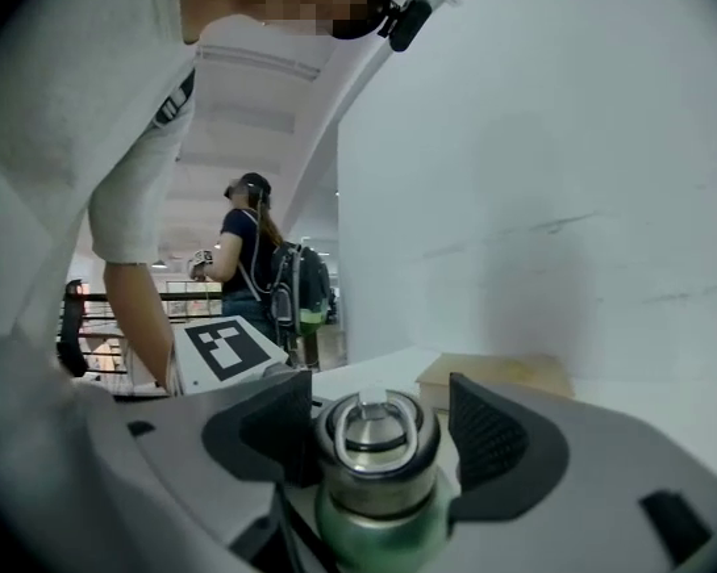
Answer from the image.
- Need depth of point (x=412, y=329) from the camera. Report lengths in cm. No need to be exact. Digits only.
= 63
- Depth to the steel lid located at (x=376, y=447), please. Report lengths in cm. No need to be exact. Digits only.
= 6
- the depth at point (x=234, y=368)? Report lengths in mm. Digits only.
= 115
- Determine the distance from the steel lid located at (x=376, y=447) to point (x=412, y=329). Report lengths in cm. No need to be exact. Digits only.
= 60
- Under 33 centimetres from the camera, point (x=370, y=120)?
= no
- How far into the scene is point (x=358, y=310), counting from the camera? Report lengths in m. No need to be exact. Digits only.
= 0.97
